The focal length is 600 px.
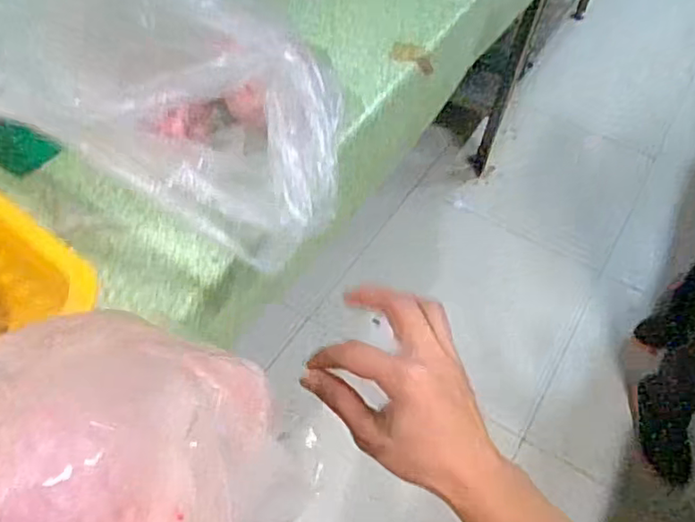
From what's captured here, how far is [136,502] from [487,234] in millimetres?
1663

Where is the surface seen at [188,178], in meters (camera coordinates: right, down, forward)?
(-0.145, -0.073, 0.549)

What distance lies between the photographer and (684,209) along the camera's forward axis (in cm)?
240.1

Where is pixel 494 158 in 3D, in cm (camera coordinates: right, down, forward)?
(47.1, -32.2, 198.7)

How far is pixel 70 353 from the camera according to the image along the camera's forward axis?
0.575 ft

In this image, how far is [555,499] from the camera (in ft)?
4.138

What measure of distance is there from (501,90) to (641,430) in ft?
3.338

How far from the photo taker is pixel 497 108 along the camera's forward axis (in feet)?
6.054

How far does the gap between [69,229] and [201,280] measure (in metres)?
0.149

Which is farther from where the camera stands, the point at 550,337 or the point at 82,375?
the point at 550,337

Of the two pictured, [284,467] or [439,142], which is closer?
[284,467]

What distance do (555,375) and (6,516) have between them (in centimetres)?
159.9

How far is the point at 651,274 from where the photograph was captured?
164.9 cm

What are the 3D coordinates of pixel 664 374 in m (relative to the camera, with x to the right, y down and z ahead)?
(0.731, 0.267, 1.391)

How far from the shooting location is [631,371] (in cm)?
154.0

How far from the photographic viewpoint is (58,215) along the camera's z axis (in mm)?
623

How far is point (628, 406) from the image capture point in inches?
59.49

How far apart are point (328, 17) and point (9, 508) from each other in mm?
883

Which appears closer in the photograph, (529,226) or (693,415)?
(693,415)

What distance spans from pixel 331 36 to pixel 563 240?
42.12 inches

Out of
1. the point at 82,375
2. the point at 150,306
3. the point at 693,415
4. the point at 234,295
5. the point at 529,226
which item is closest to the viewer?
the point at 82,375

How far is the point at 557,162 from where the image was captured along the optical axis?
188.2cm

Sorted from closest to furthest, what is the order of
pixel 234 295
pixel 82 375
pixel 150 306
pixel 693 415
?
pixel 82 375 < pixel 150 306 < pixel 234 295 < pixel 693 415
